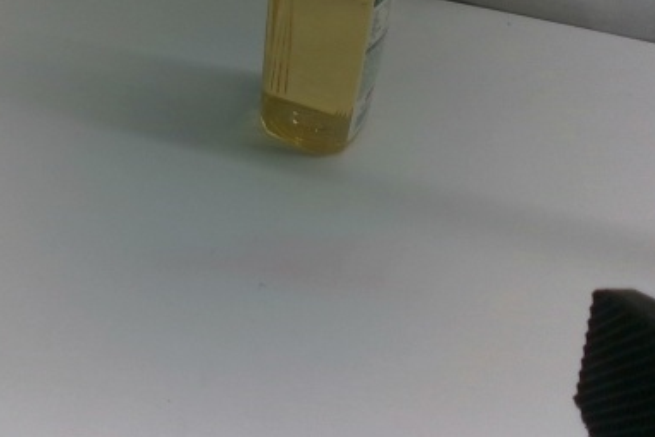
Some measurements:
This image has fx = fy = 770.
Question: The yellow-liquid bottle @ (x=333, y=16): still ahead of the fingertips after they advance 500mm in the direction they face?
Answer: nope

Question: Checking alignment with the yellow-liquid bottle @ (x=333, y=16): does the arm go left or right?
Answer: right

